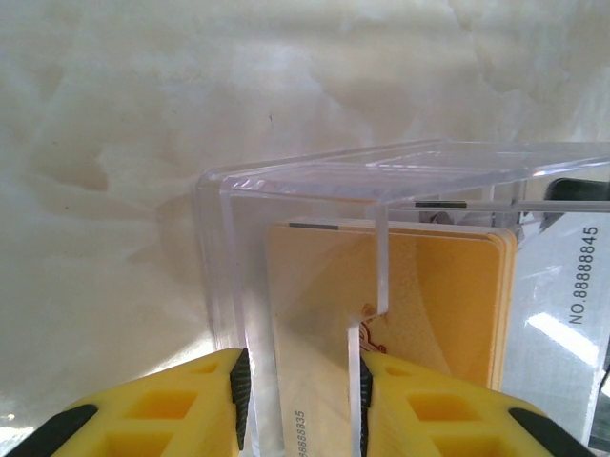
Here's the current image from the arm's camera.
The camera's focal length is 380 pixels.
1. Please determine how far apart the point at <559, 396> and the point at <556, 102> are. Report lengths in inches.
Best guess: 6 in.
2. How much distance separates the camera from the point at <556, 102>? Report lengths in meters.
0.18 m.
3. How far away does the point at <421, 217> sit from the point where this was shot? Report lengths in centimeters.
9 cm or so.
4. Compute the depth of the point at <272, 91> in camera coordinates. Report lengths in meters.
I'd say 0.10 m.
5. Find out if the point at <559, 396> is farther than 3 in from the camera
yes
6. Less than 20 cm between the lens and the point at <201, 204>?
yes
